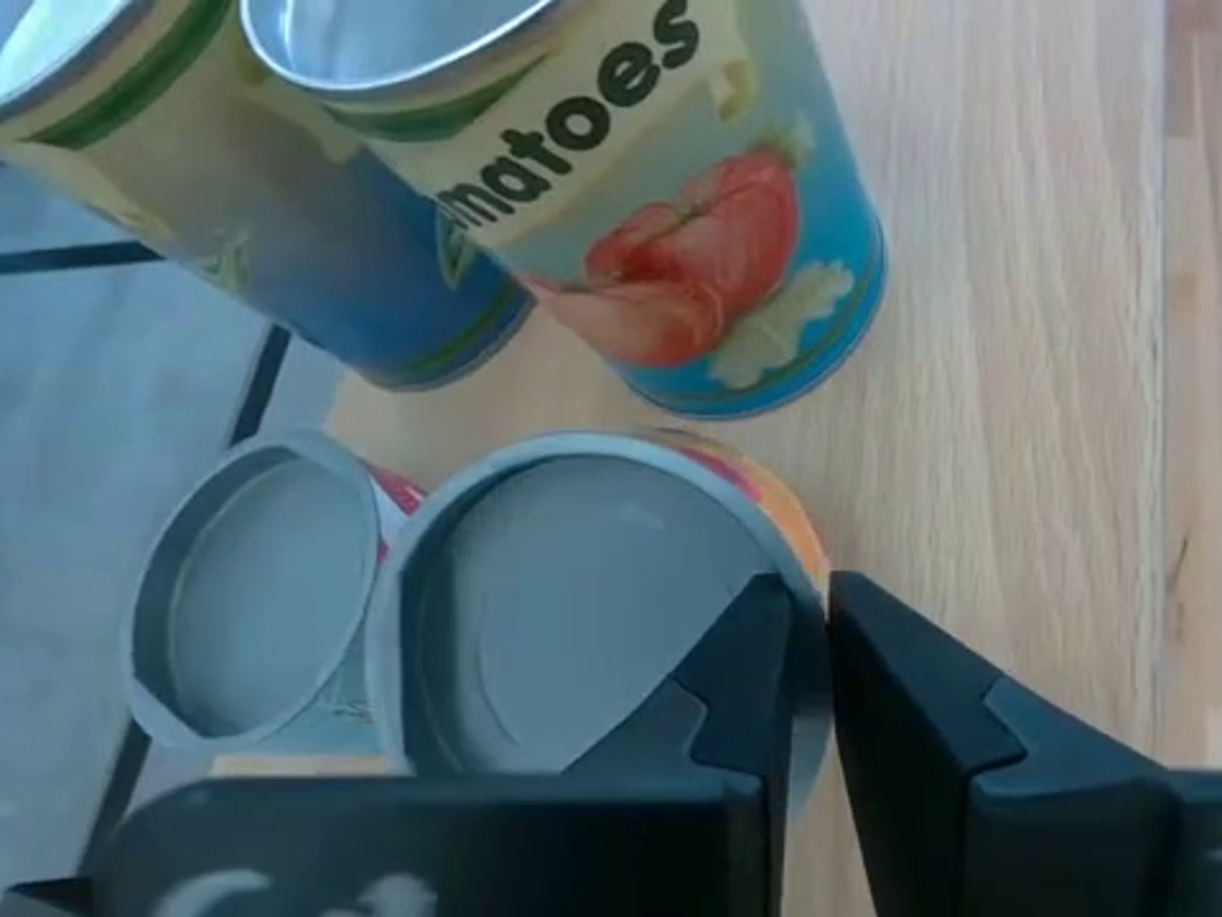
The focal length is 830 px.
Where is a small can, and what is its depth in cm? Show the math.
Location: (245, 653)
Endpoints: (240, 749), (295, 433)
Span in the image = sqrt((295 - 240)^2 + (749 - 433)^2) = 321 px
Real span: about 6.1 cm
Distance = focal length * real span / span in the image = 830 * 6.1 / 321 = 15.8 cm
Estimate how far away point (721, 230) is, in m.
0.121
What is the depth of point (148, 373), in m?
1.885
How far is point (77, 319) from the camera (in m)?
2.061
